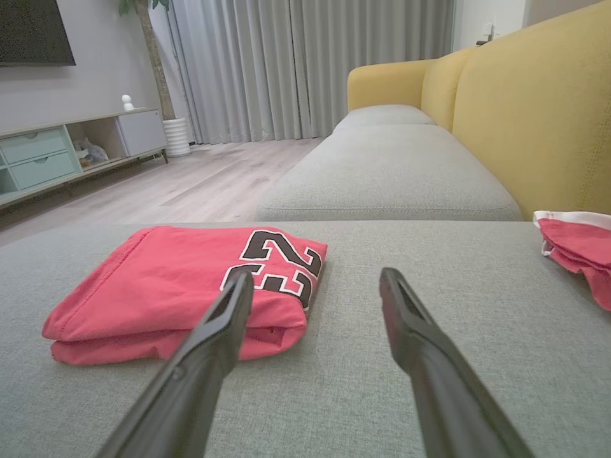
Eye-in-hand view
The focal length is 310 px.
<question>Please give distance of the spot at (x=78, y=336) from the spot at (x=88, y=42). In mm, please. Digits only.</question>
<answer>3242</answer>
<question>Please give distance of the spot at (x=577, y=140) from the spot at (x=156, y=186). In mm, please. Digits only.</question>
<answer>2354</answer>
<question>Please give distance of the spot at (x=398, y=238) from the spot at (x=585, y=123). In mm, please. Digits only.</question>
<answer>391</answer>
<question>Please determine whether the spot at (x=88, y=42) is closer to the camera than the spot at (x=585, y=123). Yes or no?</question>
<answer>no</answer>
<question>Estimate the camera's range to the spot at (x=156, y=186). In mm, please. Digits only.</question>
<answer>2298</answer>
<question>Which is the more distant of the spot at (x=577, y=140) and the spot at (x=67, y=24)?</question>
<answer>spot at (x=67, y=24)</answer>
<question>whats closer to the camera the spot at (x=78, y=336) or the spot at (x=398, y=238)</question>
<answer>spot at (x=78, y=336)</answer>
